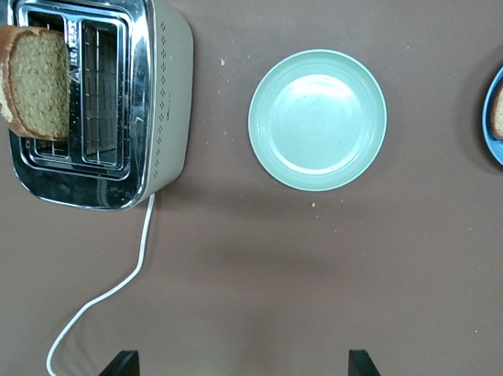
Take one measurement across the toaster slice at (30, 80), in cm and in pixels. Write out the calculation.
Physical span ≈ 10.0 cm
Edges: (30, 26), (30, 137)
Apparent span = 137 - 26 = 111 px
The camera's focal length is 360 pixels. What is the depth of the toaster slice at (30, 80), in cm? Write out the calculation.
Depth = focal length × physical span / apparent span = 360 × 10.0 / 111 = 32.4 cm
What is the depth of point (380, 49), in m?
0.50
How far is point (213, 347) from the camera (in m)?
0.66
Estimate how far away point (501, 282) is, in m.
0.60
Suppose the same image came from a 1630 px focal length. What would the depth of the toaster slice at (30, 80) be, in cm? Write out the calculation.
Depth = focal length × physical span / apparent span = 1630 × 10.0 / 111 = 146.8 cm
